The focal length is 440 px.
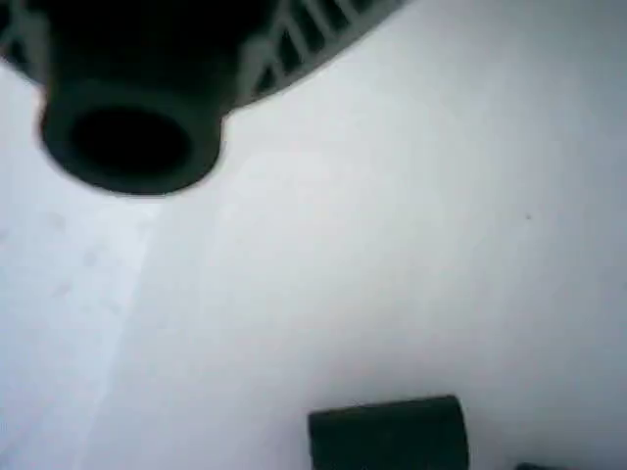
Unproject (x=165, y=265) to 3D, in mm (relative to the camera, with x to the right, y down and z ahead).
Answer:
(-88, 17, 243)

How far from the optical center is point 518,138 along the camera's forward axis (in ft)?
0.837

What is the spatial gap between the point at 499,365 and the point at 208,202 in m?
0.194

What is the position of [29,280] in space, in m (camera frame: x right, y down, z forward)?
(-0.158, 0.024, 0.237)

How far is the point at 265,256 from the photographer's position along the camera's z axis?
0.812 feet

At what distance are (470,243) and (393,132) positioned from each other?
0.078 meters

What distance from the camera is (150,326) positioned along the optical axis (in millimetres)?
243

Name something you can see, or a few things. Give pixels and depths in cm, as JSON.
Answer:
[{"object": "black sleeve", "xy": [390, 436], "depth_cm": 24.6}]

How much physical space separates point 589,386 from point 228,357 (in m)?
0.216

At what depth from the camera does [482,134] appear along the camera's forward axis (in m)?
0.254

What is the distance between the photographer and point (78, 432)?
0.797 ft

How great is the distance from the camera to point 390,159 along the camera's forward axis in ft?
0.821

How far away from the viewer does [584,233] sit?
0.262 m

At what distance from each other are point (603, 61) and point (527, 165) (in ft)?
0.248

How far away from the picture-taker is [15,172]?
235 millimetres
